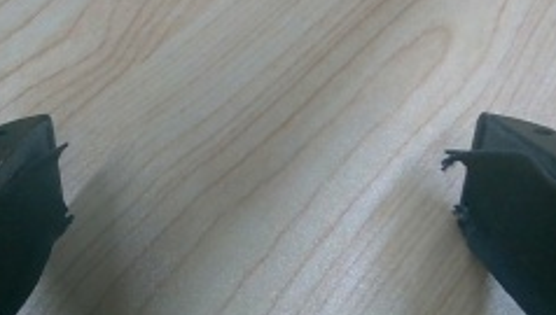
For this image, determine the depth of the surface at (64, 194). 10.1cm
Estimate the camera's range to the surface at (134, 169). 10.6cm
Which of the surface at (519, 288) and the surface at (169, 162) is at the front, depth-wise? the surface at (519, 288)
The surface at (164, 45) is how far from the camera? 11.8cm
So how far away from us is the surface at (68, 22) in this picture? 11.8cm
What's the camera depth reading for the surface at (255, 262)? 10.0cm
